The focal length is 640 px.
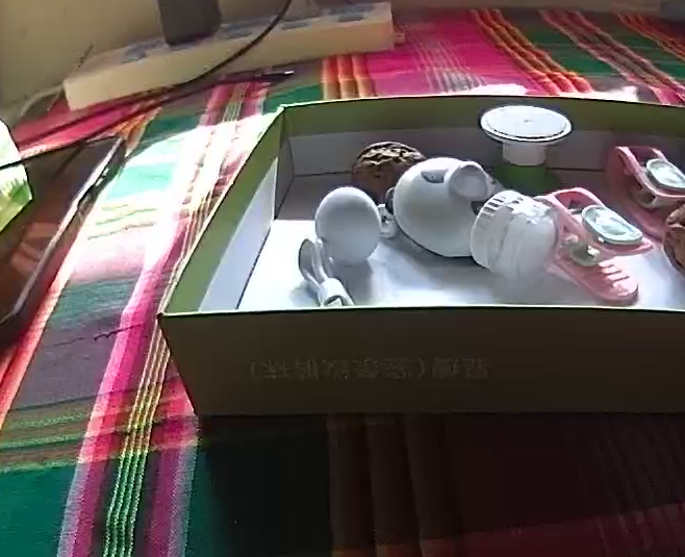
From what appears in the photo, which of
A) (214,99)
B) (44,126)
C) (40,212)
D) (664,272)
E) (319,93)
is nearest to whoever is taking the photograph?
(664,272)

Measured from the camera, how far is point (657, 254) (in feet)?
0.695

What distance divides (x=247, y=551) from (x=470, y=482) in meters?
0.057

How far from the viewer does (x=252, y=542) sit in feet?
0.467

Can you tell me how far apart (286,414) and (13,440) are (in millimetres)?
94

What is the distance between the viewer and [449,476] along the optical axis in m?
0.149

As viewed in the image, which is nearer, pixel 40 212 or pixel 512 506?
pixel 512 506

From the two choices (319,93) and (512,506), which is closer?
(512,506)

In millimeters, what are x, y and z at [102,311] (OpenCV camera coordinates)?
(-90, 8, 230)

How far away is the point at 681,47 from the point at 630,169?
32.6 cm

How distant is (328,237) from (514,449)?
9.7 cm

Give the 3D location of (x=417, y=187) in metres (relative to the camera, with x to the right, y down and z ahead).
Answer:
(0.025, -0.032, 0.222)

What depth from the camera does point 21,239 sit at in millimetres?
292

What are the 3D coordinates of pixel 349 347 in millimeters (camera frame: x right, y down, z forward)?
(2, 16, 152)

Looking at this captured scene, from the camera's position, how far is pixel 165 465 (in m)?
0.166

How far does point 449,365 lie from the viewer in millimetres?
151

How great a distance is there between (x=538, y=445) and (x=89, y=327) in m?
0.163

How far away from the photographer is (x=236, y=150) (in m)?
0.327

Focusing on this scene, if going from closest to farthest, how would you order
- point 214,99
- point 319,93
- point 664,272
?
1. point 664,272
2. point 319,93
3. point 214,99

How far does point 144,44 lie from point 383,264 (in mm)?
387

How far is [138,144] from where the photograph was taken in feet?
1.202

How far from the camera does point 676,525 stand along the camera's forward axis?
127 mm

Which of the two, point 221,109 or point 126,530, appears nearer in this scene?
point 126,530
